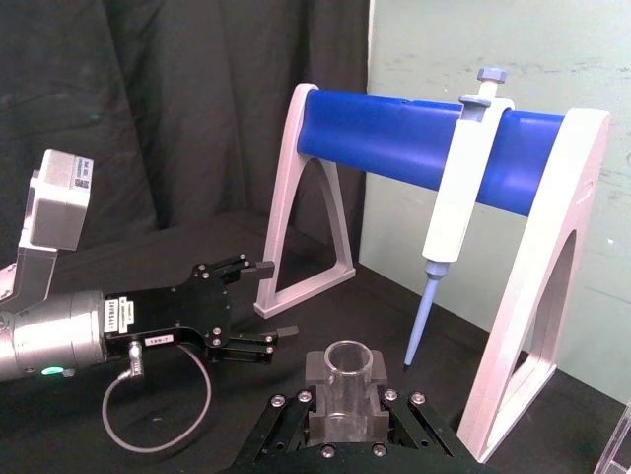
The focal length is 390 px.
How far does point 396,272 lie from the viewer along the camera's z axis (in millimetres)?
1014

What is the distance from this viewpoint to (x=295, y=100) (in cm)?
43.4

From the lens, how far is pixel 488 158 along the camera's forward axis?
284 mm

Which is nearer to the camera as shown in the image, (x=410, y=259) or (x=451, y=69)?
(x=451, y=69)

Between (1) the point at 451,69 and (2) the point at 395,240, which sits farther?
(2) the point at 395,240

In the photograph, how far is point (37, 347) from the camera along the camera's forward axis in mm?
271

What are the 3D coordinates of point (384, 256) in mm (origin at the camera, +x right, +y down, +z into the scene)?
(184, 49, 1031)

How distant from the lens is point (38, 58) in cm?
54.0

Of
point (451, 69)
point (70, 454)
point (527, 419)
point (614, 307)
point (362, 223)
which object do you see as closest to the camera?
point (70, 454)

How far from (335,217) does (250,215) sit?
0.317 meters

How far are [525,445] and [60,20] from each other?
754 millimetres

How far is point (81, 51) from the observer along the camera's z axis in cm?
56.3

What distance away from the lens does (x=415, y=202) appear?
0.891m

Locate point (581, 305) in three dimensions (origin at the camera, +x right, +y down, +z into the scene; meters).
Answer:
(0.465, 0.118, 0.671)

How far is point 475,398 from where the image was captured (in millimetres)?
303

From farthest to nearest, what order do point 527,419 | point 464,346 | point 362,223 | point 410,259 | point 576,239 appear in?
point 362,223
point 410,259
point 464,346
point 527,419
point 576,239

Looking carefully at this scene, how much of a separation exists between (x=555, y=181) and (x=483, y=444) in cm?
21.1

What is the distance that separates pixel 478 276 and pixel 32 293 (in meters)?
0.777

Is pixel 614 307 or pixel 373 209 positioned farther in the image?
pixel 373 209

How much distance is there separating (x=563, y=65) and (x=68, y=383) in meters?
0.777

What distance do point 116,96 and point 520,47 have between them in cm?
65.1

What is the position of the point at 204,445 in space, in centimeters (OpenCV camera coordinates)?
(-9.7, 18.4, 34.0)

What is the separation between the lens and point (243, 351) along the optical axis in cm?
31.8
